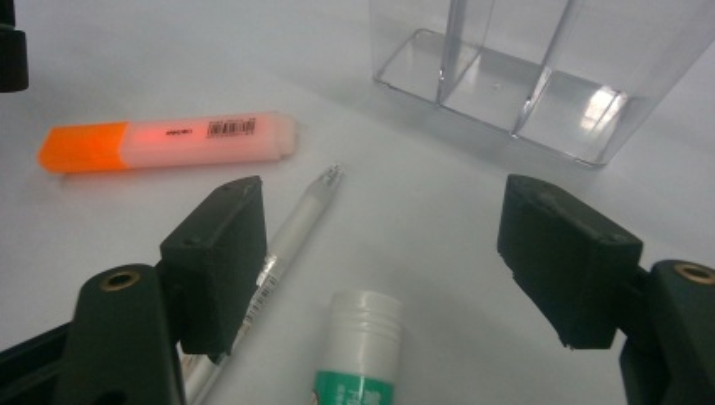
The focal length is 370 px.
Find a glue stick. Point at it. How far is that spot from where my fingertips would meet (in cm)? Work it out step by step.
Where the fingertips would meet: pixel (386, 223), depth ≈ 11.2 cm
Glue stick: pixel (358, 350), depth ≈ 11.1 cm
Forward = object depth − fingertip depth = 11.1 − 11.2 = -0.1 cm
Right of the fingertips ≈ -0.8 cm
Down from the fingertips ≈ 3.8 cm
Total distance = √(forward² + right² + down²) = √((-0.1)² + (-0.8)² + 3.8²) = 3.9 cm
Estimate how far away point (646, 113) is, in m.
0.14
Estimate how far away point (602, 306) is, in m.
0.07
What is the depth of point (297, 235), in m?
0.15
